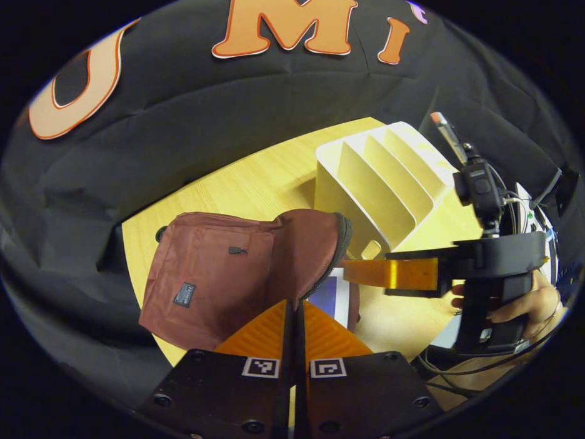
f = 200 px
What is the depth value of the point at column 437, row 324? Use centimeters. 31.6 cm.
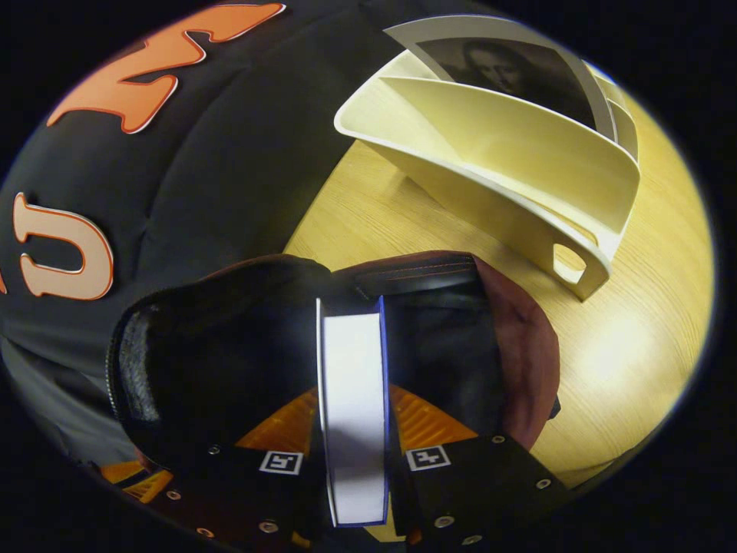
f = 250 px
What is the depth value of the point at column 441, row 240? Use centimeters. 30.5 cm.
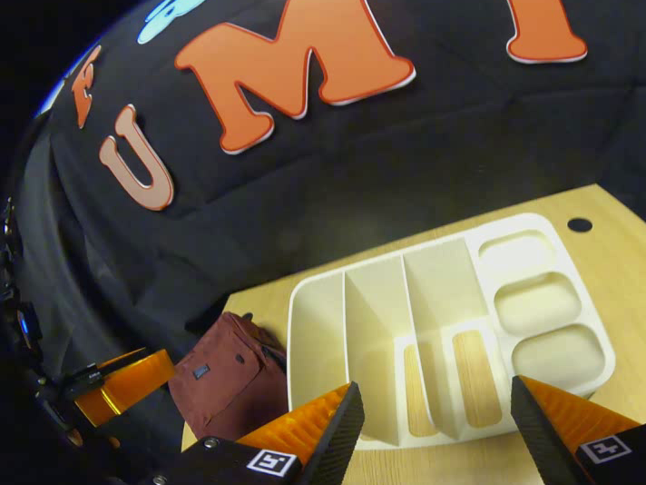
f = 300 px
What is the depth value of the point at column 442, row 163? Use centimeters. 48.2 cm.
